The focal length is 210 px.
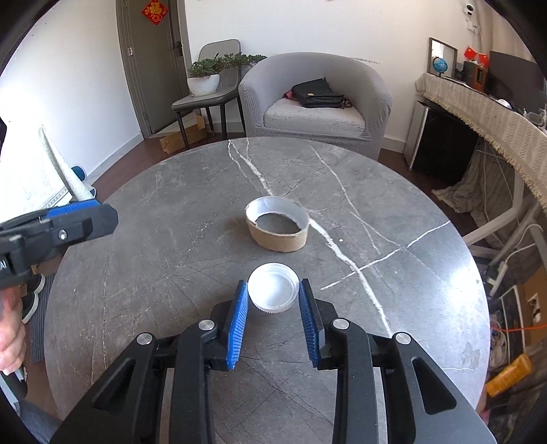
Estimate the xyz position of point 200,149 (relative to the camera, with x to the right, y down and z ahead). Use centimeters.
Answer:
(-11.8, -13.3, 31.1)

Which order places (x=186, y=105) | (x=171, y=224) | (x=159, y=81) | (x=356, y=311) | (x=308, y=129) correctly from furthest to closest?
1. (x=159, y=81)
2. (x=186, y=105)
3. (x=308, y=129)
4. (x=171, y=224)
5. (x=356, y=311)

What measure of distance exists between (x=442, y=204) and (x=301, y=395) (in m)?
1.350

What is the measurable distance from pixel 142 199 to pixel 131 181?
74 mm

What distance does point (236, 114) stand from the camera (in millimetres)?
1517

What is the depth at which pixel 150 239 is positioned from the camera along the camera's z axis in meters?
0.186

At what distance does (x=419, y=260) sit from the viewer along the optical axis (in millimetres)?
153

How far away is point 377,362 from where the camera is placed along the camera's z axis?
0.197 feet

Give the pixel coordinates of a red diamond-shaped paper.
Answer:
(155, 11)

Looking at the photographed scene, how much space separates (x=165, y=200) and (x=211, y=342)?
0.205 meters

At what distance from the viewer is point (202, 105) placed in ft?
3.435

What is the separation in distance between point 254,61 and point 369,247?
1388 millimetres

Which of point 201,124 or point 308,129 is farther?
point 201,124

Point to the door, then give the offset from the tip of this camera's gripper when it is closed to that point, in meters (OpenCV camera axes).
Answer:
(154, 68), offset (-1.338, -1.854, 1.409)

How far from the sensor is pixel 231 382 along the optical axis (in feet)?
0.340

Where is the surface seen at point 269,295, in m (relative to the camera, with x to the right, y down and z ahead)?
(-0.002, 0.038, 0.117)

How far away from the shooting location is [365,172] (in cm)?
24.4

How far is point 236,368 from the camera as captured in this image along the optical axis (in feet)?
0.362

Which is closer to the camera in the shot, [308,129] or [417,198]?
[417,198]
